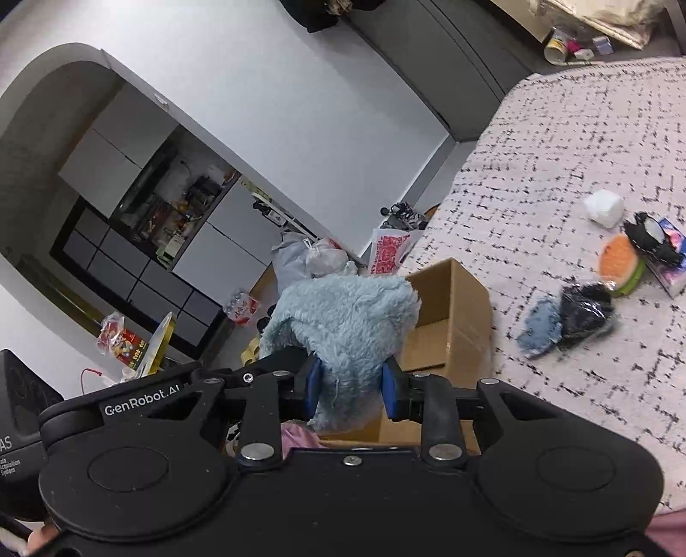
**What distance is the surface at (254,155) from the camera at? Reply in plain English.**
1.26 meters.

**What distance is the surface at (556,202) from the camera at? Reply in plain English.**
0.36 meters.

**What distance is the surface at (382,301) from the camera at? Reply in plain English.**
0.14 meters.

**What distance is the surface at (390,36) from the camera at? Reply in plain English.**
1.22 meters.

**What distance is the surface at (229,256) from the camera at? Reply in plain English.**
2.45 meters.

**What distance is the surface at (274,220) from the camera at? Reply in plain English.**
1.69 meters.

**How much distance lies between the surface at (229,256) and the surface at (139,181), point to point? Reply in plain English.**
1.06 meters

**Is the surface at (139,181) less than 1 meter away from where the picture was taken?**
No

